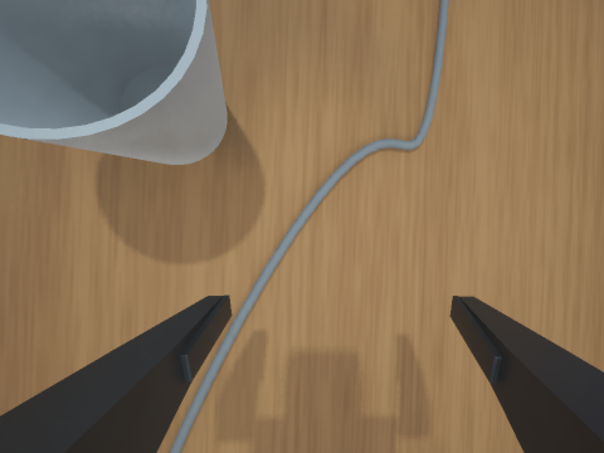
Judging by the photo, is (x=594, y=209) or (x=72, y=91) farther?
(x=594, y=209)

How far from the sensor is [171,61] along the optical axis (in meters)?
0.189

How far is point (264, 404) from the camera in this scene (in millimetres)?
202

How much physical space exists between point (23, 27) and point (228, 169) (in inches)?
3.98

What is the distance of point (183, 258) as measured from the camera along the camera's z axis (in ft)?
0.651

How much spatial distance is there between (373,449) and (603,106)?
329mm

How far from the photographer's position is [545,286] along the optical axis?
21.2 centimetres

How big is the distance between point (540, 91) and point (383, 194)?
0.157m

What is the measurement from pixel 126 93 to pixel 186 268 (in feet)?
0.367

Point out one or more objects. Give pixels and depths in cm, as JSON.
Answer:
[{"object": "cup", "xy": [86, 74], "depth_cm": 16.6}]

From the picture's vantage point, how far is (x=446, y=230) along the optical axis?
0.679 ft

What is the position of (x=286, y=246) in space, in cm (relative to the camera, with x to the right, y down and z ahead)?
(-0.9, 1.3, 19.5)

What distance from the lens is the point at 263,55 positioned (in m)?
0.200

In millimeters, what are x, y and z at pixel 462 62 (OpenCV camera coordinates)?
(122, -124, 207)

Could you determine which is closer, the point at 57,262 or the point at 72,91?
the point at 72,91

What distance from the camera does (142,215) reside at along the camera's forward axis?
19.7cm

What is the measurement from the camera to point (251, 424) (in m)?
0.201

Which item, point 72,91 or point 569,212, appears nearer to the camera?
point 72,91
